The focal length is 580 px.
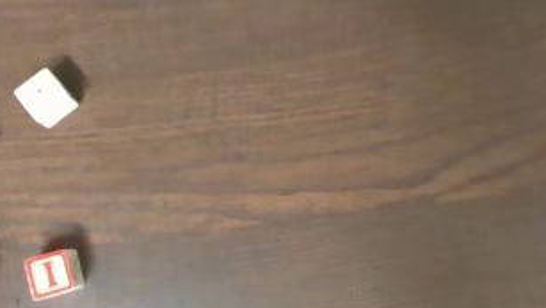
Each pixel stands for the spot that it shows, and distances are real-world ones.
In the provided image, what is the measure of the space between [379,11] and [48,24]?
274 millimetres

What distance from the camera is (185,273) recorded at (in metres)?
0.45

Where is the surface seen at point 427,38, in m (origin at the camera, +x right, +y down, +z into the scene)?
(0.130, -0.097, 0.485)

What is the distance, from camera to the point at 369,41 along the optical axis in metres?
0.48

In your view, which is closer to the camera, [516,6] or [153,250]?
[153,250]

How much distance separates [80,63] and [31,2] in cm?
6.8

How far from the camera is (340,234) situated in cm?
45.7

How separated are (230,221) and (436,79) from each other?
20.6cm

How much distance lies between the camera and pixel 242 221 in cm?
45.6

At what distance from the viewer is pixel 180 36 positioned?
1.566 ft

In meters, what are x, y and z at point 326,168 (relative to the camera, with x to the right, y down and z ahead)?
(0.043, 0.012, 0.465)

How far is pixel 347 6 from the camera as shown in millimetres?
487

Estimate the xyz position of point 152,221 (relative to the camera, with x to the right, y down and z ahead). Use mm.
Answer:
(-95, 53, 453)

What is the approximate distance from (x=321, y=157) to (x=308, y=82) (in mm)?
63

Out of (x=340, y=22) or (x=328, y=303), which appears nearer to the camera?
(x=328, y=303)

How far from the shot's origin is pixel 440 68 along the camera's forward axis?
1.579 ft

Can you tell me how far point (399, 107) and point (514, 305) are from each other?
7.14 inches

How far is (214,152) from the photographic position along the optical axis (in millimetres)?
463

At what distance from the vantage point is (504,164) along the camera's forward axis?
1.544 feet

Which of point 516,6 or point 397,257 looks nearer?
point 397,257

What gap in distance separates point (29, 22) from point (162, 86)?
0.12m
